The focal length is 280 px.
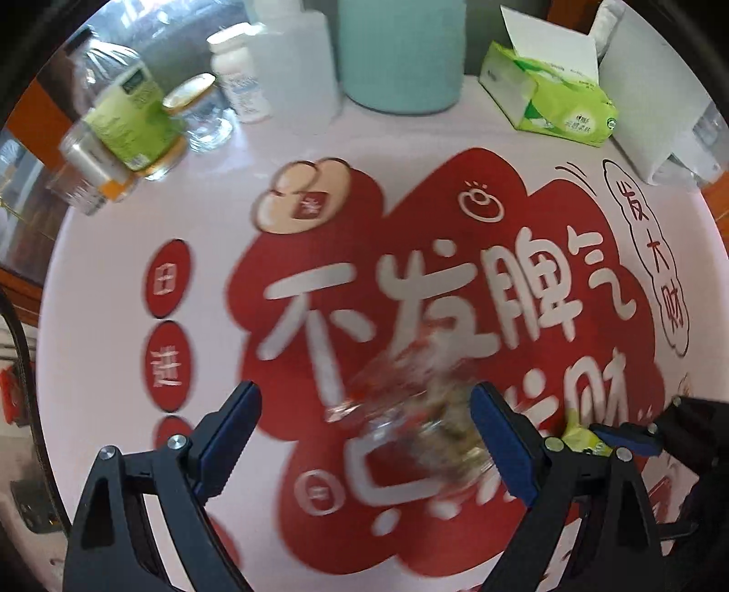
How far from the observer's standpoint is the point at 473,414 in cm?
10.6

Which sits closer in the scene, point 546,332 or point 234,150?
point 546,332

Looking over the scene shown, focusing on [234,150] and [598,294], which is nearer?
[598,294]

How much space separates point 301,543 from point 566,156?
0.373m

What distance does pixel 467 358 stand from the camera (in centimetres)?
14.7

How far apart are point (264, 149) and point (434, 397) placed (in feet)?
0.730

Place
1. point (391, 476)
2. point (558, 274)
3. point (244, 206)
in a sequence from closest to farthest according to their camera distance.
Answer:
point (391, 476) < point (558, 274) < point (244, 206)

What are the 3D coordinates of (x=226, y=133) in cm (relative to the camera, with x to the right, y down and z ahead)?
(-12.8, -16.4, 20.3)

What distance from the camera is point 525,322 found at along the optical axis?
0.150 metres

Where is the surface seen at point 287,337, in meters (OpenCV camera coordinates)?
(-0.043, 0.016, 0.156)

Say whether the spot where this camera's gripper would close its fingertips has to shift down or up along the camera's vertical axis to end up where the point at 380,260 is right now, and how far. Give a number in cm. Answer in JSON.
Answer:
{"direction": "up", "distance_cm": 6.3}

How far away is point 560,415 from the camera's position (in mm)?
133

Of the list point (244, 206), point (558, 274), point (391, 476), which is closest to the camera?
point (391, 476)

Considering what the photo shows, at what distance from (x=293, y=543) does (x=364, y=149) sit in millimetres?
277

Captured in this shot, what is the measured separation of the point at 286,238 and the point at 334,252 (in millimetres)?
34

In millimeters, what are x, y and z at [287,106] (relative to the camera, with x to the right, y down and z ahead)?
(-63, -169, 185)

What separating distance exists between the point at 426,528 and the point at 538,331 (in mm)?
136

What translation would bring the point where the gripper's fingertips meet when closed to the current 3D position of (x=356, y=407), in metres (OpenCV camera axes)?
(-0.003, 0.018, 0.013)

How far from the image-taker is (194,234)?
0.180 m

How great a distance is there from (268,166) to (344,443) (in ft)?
0.661

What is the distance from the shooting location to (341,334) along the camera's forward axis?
0.508ft

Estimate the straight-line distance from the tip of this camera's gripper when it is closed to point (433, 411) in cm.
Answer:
3.7

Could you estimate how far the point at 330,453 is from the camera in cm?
13.8

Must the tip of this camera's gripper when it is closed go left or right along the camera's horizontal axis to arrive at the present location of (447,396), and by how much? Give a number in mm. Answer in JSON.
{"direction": "right", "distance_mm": 39}

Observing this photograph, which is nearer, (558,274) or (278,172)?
(558,274)

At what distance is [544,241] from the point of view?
0.162 meters

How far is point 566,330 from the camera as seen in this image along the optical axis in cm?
14.6
